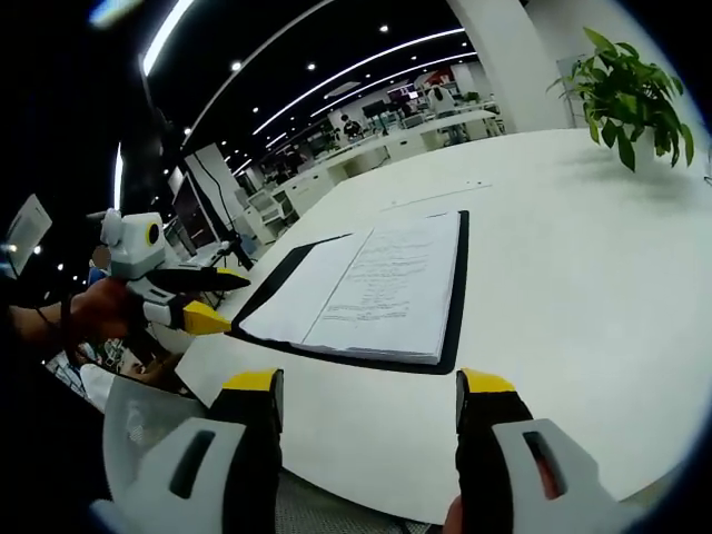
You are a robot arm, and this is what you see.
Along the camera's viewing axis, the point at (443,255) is 32.3 centimeters out.
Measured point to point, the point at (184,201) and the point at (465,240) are 79.8 centimeters apart.
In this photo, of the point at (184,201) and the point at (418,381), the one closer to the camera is the point at (418,381).
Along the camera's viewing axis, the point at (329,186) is 262.8 centimeters out.
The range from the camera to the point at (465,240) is 33.9 centimeters.
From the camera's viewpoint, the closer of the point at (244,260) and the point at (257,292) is the point at (257,292).
